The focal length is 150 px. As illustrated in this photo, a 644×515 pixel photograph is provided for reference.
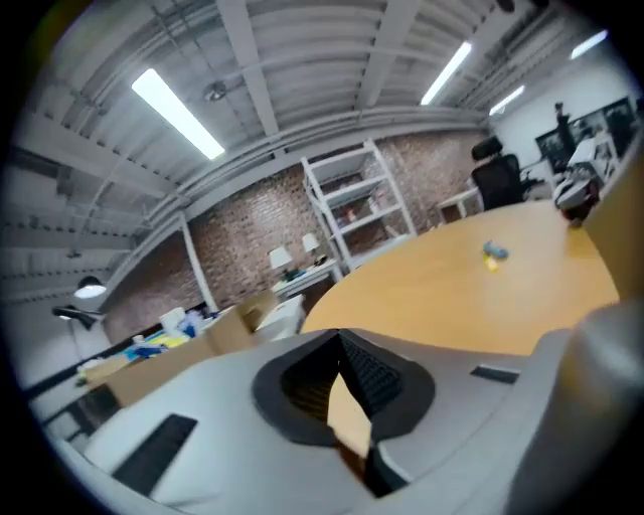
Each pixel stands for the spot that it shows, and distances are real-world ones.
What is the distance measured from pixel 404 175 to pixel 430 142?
1261mm

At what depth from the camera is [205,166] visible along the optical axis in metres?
1.528

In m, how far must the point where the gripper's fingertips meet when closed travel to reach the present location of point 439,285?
0.313

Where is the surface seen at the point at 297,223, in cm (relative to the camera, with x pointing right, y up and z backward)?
(-53.5, 42.5, -218.9)

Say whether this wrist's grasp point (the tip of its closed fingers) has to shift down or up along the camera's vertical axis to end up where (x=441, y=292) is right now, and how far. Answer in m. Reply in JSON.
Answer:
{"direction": "down", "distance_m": 0.033}

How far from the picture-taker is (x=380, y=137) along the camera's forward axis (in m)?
2.378

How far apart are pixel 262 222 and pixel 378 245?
5.735 feet

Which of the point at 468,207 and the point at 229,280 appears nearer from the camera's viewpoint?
the point at 229,280

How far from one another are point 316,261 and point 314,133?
183.8 cm

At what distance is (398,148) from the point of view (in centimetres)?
244.1

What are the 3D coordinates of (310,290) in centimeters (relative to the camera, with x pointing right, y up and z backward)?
(-33.4, -55.2, -215.2)

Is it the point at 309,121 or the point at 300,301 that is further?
the point at 309,121

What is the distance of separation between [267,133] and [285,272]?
1.745 metres

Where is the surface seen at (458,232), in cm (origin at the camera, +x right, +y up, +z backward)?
(55.4, 8.7, -56.0)

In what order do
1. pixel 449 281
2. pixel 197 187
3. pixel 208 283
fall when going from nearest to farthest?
1. pixel 449 281
2. pixel 197 187
3. pixel 208 283

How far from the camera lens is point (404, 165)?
8.094 feet

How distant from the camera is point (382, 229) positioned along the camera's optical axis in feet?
7.730

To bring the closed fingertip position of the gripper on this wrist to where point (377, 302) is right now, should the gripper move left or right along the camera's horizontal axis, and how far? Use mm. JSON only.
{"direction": "right", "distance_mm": 109}

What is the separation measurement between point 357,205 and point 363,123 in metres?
1.443

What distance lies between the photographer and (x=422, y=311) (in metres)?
0.260

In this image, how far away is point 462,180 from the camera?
2.691 metres

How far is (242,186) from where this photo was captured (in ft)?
6.589

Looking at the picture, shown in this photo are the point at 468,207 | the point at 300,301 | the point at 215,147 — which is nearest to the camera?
the point at 300,301

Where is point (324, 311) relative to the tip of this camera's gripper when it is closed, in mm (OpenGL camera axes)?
(-37, -139, -364)

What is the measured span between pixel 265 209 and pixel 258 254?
68.1 cm

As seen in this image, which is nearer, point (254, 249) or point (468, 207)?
point (254, 249)

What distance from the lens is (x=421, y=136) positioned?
248.9 centimetres
